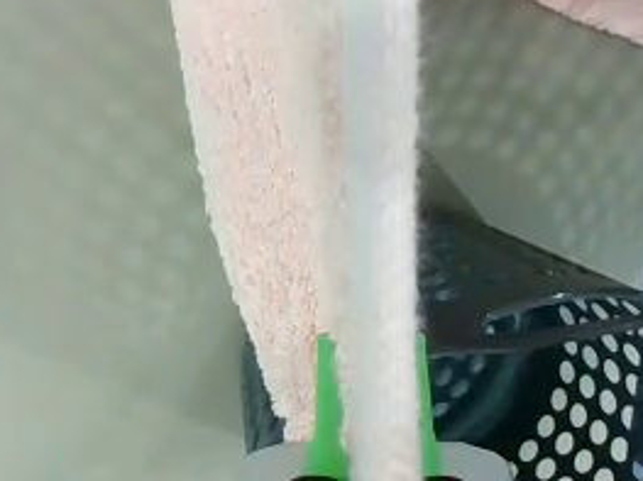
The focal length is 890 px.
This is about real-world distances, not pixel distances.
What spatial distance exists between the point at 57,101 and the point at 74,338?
139 mm

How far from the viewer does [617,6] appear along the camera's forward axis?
457mm

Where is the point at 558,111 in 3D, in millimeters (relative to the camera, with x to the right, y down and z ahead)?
(145, -78, 523)

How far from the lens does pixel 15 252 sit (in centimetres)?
47.5

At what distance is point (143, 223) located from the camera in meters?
0.49

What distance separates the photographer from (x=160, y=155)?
0.48 m

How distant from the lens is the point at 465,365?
22.16 inches

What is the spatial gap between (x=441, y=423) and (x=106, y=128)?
0.29 metres

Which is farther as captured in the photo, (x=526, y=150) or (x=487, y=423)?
(x=487, y=423)

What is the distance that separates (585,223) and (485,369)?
0.379 feet

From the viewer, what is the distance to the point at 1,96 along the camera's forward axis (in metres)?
0.45

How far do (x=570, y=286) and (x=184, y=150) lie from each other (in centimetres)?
23.3

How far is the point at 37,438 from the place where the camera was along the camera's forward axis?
20.29 inches

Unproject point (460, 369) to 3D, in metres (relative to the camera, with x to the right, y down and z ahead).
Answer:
(0.089, 0.084, 0.563)

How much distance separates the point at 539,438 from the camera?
1.814 ft

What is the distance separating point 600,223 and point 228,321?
0.25 metres

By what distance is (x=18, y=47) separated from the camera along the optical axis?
1.443 ft

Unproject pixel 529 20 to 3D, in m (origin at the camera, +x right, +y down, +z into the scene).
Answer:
(0.123, -0.128, 0.500)

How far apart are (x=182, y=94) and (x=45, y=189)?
0.09 metres
